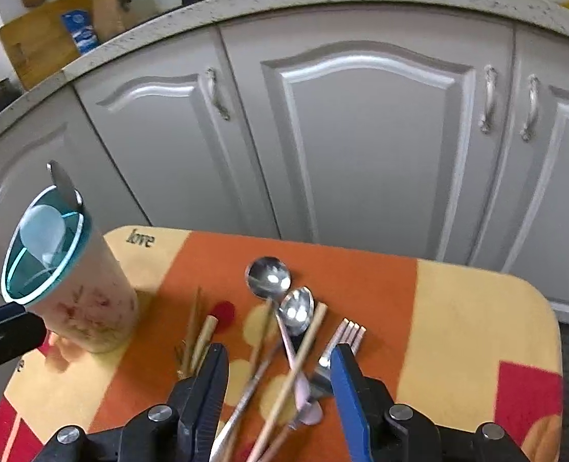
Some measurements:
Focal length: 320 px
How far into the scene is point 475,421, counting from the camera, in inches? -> 6.8 inches
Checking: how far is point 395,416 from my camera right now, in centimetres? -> 7.0 centimetres
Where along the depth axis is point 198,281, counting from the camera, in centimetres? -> 32.3 centimetres
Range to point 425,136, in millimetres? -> 458 millimetres
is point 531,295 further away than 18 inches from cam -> no
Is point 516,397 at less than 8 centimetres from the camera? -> no
